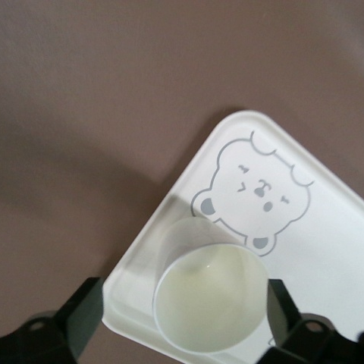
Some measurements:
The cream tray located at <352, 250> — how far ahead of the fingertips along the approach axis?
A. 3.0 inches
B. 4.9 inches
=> B. 4.9 inches
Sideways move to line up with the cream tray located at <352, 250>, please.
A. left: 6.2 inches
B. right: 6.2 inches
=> B. right: 6.2 inches
